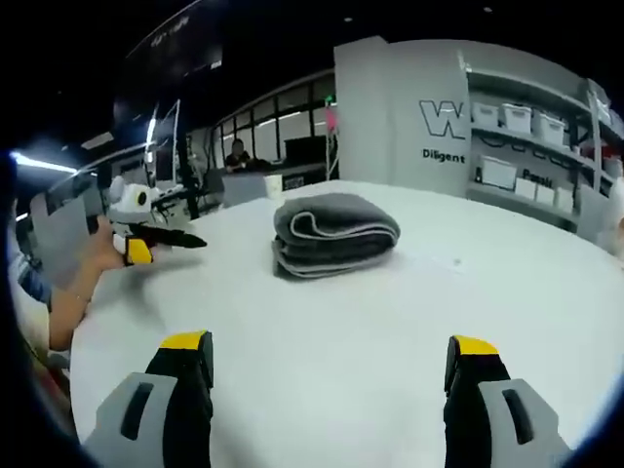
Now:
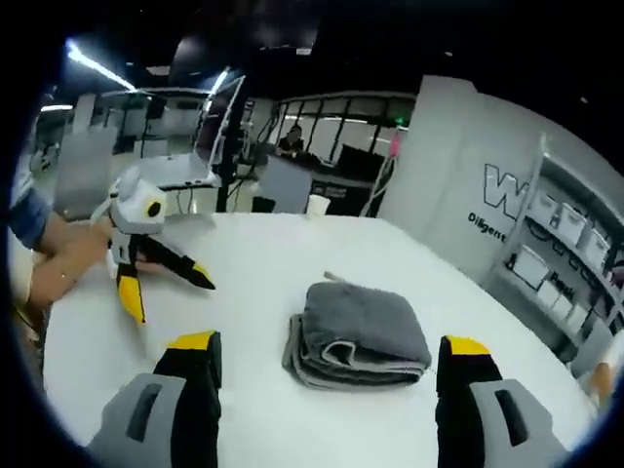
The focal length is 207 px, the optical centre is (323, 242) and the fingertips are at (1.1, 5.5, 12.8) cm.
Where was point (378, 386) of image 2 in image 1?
[362, 261]
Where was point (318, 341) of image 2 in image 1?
[284, 221]
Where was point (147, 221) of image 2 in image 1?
[139, 210]
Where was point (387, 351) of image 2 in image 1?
[348, 217]
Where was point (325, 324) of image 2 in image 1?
[286, 212]
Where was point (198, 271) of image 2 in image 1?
[188, 234]
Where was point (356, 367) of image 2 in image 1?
[326, 236]
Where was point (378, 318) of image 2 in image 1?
[329, 200]
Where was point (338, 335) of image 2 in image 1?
[298, 210]
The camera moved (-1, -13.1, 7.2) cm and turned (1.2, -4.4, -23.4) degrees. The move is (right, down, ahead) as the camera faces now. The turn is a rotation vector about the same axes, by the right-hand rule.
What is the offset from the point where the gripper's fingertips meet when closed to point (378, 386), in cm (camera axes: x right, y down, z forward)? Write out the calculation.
Match in image 1: (362, 261)
Lens distortion: too large to triangulate
Depth ≈ 21.7 cm
Right of the camera ≈ 7.3 cm
Down from the camera ≈ 18.9 cm
Offset = (right, down, depth) − fingertips = (7.3, 18.9, 21.7) − (1.1, 5.5, 12.8) = (6.2, 13.4, 8.9) cm
Between the fingers? no
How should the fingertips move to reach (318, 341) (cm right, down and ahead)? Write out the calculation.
Match in image 1: (284, 221)
Lens distortion: too large to triangulate
Depth ≈ 19.0 cm
Right of the camera ≈ -0.5 cm
Down from the camera ≈ 9.9 cm
Offset = (right, down, depth) − fingertips = (-0.5, 9.9, 19.0) − (1.1, 5.5, 12.8) = (-1.6, 4.4, 6.2) cm
Between the fingers? no
